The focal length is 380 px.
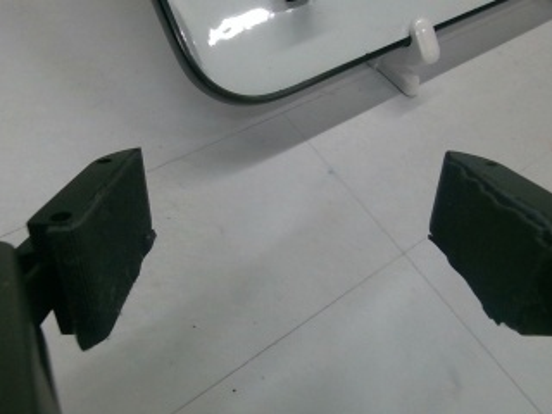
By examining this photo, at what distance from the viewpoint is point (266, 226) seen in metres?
0.16

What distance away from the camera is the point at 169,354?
0.433 feet

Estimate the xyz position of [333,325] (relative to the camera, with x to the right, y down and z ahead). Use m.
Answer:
(0.022, 0.045, 0.144)

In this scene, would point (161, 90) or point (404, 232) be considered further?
point (161, 90)

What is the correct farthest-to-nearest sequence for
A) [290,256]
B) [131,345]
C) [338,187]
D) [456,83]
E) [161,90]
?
1. [456,83]
2. [161,90]
3. [338,187]
4. [290,256]
5. [131,345]

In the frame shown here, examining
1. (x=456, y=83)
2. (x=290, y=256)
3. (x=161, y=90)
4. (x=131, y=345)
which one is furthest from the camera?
(x=456, y=83)

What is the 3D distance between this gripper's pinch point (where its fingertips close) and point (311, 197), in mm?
66

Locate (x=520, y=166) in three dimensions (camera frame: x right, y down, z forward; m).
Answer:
(0.126, -0.021, 0.194)

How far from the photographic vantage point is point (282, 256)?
0.511ft

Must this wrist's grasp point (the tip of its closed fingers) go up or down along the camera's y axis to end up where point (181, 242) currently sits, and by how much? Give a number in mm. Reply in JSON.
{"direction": "down", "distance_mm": 19}

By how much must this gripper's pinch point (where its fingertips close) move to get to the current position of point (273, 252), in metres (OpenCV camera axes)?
(-0.004, 0.024, 0.049)

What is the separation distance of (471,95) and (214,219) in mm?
166

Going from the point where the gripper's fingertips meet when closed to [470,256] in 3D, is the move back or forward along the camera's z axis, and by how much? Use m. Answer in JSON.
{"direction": "back", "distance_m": 0.019}

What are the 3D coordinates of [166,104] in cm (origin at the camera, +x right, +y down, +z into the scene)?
(-5.7, -5.3, 19.2)

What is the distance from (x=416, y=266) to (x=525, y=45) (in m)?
0.19

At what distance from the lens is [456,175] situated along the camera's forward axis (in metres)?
0.09

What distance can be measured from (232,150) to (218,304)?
0.245 ft

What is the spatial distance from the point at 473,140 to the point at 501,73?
0.213ft

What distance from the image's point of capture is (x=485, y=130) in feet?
0.67

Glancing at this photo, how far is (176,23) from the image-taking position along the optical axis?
0.14 m

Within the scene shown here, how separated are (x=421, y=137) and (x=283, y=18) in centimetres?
9.4

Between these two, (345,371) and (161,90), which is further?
(161,90)

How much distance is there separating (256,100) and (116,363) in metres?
0.11

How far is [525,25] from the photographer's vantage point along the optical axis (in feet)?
0.85

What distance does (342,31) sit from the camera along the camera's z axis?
0.17m

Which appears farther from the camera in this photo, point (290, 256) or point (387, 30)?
point (387, 30)

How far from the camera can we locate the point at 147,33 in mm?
219
